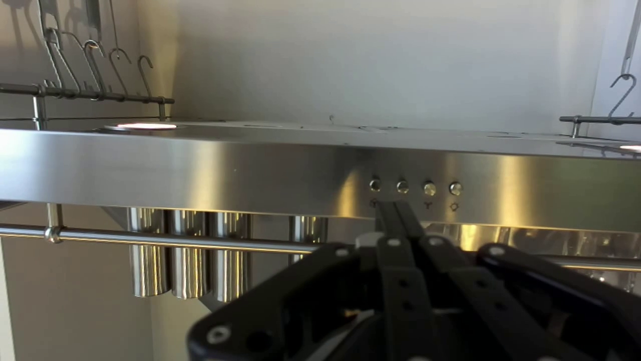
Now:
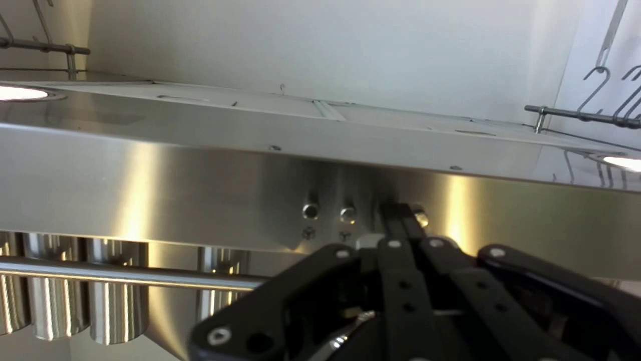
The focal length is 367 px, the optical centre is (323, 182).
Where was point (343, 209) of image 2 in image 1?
[398, 183]
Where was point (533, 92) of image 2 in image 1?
[566, 107]
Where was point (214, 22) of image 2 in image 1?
[272, 70]
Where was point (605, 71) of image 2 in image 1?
[630, 77]
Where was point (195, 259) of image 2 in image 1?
[287, 234]
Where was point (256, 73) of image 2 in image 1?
[308, 109]
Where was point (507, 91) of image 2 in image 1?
[540, 106]
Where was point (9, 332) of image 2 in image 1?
[155, 294]
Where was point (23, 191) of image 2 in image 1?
[183, 179]
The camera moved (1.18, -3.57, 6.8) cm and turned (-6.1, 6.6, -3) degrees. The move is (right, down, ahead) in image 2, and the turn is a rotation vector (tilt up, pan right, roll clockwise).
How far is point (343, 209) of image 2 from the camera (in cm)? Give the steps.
Match in image 1: (398, 183)
Lens distortion: small
Corrected for the turn = (398, 183) rotated by (6.1, -6.6, 3) degrees = (356, 147)
Disparity in y = 147 - 209 = -62 px
Pixels from centre = 147 - 182 = -35 px
Depth = (focal length * move down - pixels from centre * move ahead) / disparity = (367 * (-3.57) - (-35) * 6.8) / (-62) = (-1310.19 - (-238)) / (-62) = -1072.19 / (-62) = 17.3 cm
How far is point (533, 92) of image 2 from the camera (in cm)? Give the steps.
Match in image 1: (566, 107)
Lens distortion: small
Corrected for the turn = (566, 107) rotated by (6.1, -6.6, 3) degrees = (519, 83)
Disparity in x = 519 - 533 = -14 px
Pixels from centre = 519 - 323 = 196 px
Depth = (focal length * move right - pixels from centre * move ahead) / disparity = (367 * 1.18 - 196 * 6.8) / (-14) = (433.06 - 1332.8) / (-14) = -899.74 / (-14) = 64.3 cm
